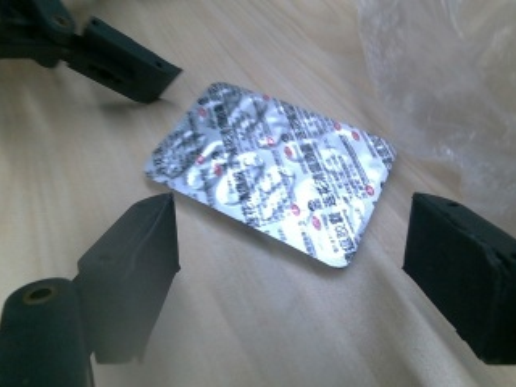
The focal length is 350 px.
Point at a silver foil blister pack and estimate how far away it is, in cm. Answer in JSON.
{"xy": [276, 165], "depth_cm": 14.1}
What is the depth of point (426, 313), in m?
0.114
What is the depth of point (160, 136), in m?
0.155
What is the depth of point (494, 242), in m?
0.069
